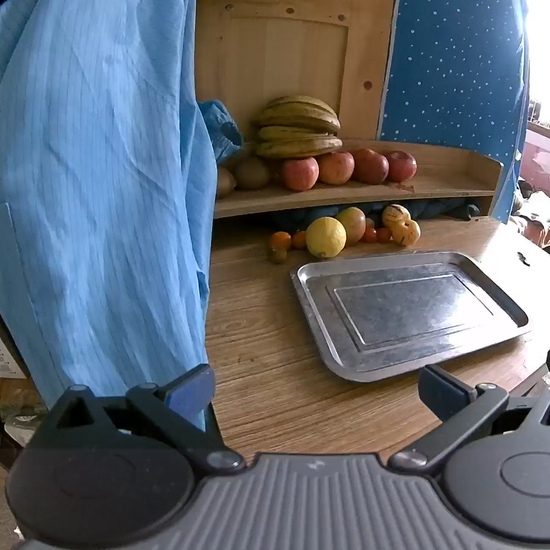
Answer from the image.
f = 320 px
Operator: What gripper opening do I need for the lemon near (327, 237)?
1) 2.8 cm 2) 5.3 cm
Robot: 2
